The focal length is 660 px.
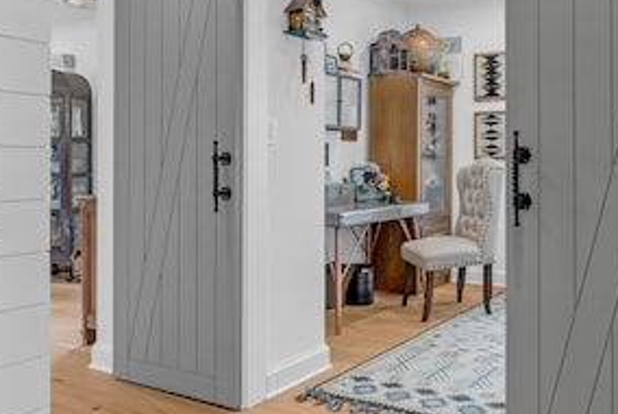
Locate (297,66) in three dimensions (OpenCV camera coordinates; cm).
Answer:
(-5, -72, 336)

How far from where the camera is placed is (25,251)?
1.89m

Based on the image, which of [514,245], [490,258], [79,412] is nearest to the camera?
[514,245]

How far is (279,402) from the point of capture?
10.2 ft

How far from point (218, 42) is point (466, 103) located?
3218 mm

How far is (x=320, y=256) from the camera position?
354 centimetres

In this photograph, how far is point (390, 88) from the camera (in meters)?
5.42

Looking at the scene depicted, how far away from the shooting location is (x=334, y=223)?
13.9ft

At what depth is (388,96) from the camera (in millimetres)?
5440

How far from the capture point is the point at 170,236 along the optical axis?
3.26 metres

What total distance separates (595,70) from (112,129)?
247cm

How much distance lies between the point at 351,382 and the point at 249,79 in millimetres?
1526

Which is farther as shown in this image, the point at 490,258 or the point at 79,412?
the point at 490,258

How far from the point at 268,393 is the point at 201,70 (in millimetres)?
1507

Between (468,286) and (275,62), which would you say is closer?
(275,62)

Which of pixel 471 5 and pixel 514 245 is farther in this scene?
pixel 471 5

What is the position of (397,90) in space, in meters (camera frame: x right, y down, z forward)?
(0.75, -0.97, 5.37)

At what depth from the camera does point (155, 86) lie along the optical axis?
3.27m

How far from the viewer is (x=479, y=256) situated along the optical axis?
459cm

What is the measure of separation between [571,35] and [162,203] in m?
2.06

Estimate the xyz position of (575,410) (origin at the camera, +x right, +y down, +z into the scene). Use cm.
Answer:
(87, 66, 207)

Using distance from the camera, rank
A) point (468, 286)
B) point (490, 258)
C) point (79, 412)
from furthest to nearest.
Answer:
point (468, 286) → point (490, 258) → point (79, 412)

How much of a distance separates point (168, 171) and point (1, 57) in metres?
1.47
